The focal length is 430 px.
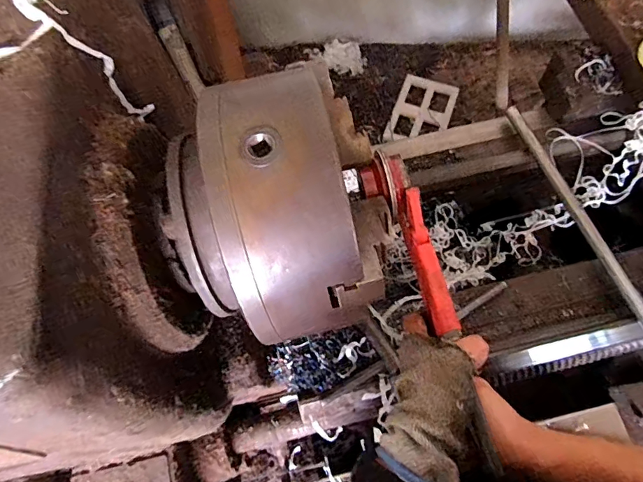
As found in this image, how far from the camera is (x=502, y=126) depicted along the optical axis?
709 millimetres

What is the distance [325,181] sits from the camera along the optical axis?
30.5cm

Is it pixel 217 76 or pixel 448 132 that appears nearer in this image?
pixel 448 132

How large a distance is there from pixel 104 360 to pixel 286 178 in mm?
175

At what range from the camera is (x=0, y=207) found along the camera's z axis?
267 millimetres

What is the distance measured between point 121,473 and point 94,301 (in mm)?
367

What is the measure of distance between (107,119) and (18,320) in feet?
0.61

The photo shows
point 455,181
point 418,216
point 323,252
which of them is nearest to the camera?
point 323,252

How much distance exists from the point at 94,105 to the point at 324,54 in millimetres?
1708

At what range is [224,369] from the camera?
1.750 feet

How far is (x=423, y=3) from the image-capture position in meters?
1.73

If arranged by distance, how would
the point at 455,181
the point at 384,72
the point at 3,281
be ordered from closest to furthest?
the point at 3,281
the point at 455,181
the point at 384,72

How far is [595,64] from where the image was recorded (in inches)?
25.45

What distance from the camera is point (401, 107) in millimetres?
1771

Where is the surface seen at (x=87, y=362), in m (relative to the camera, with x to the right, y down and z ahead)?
(-0.149, 0.078, 0.287)

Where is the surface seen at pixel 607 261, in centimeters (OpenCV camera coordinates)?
(38.8, 2.8, 56.3)

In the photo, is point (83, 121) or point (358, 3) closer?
point (83, 121)

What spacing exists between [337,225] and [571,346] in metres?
0.80

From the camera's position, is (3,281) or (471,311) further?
(471,311)

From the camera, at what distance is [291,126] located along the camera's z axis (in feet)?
1.03

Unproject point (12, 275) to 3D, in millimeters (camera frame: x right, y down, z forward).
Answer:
(-174, 19, 255)

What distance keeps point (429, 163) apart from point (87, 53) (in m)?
0.49

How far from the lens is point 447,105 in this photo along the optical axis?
1.72m
